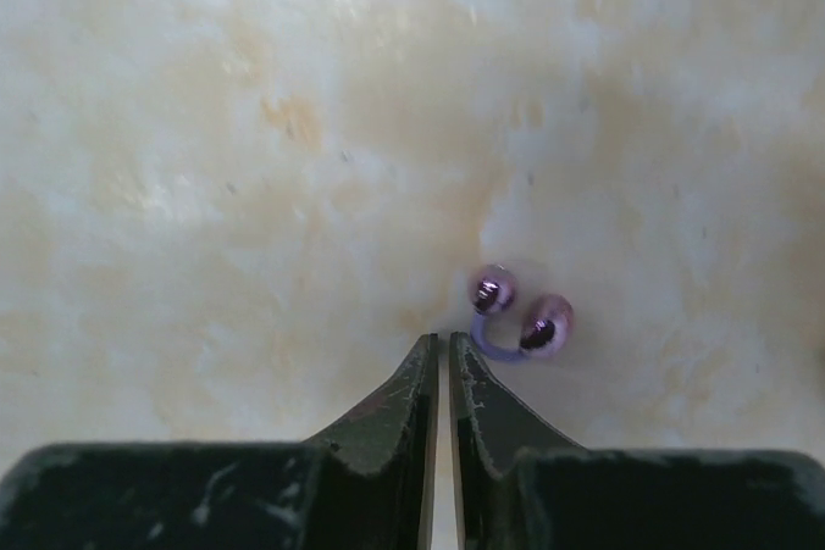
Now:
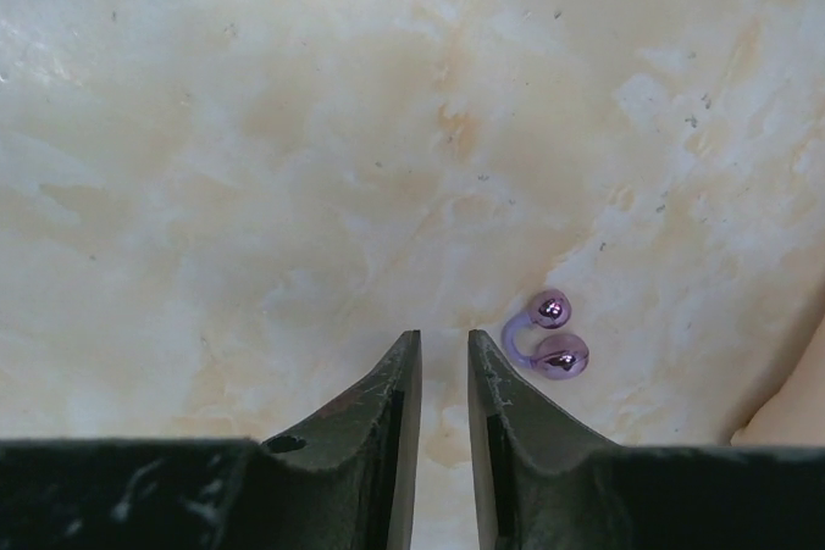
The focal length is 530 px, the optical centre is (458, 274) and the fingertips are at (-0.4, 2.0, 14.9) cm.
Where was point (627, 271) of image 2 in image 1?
[579, 196]
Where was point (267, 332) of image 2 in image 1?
[215, 391]
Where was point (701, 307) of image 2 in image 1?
[710, 206]
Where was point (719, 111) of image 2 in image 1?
out of view
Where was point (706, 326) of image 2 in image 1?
[731, 226]
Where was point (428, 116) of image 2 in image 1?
[254, 117]
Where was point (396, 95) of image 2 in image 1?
[211, 110]
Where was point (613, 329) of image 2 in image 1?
[599, 272]
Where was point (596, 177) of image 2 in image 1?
[480, 101]
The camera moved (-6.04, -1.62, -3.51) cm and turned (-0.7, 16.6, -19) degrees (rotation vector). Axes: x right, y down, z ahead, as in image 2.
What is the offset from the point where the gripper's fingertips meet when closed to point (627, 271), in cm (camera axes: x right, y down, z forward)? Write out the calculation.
In image 1: (579, 196)
Lens distortion: small
With the camera's turn undone = (579, 196) rotated by (0.7, -16.6, 19) degrees = (445, 209)
Shift in x = 445 − 627 = -182 px
Pixels from centre = 445 − 458 = -13 px
Depth = (focal length × move right − pixels from centre × move ahead) / shift = (530 × (-6.04) − (-13) × (-3.51)) / (-182) = (-3201.2 − 45.63) / (-182) = -3246.83 / (-182) = 17.8 cm
Right of the camera = (x − centre x) × depth / focal length = (627 − 458) × 17.8 / 530 = 5.7 cm
Down from the camera = (y − centre y) × depth / focal length = (271 − 274) × 17.8 / 530 = -0.1 cm
From the fingertips = (right, down, depth) − fingertips = (5.7, -0.1, 17.8) − (-0.4, 2.0, 14.9) = (6.1, -2.1, 2.9) cm
Would closing now pinch that exact spot? no
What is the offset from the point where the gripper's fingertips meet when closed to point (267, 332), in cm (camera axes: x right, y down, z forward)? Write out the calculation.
In image 1: (215, 391)
Lens distortion: small
With the camera's turn undone = (215, 391) rotated by (0.7, -16.6, 19) degrees = (-35, 276)
Shift in x = -35 − 267 = -302 px
Pixels from centre = -35 − 458 = -493 px
Depth = (focal length × move right − pixels from centre × move ahead) / shift = (530 × (-6.04) − (-493) × (-3.51)) / (-302) = (-3201.2 − 1730.43) / (-302) = -4931.63 / (-302) = 16.3 cm
Right of the camera = (x − centre x) × depth / focal length = (267 − 458) × 16.3 / 530 = -5.9 cm
Down from the camera = (y − centre y) × depth / focal length = (332 − 274) × 16.3 / 530 = 1.8 cm
From the fingertips = (right, down, depth) − fingertips = (-5.9, 1.8, 16.3) − (-0.4, 2.0, 14.9) = (-5.5, -0.2, 1.4) cm
Would closing now pinch that exact spot? no
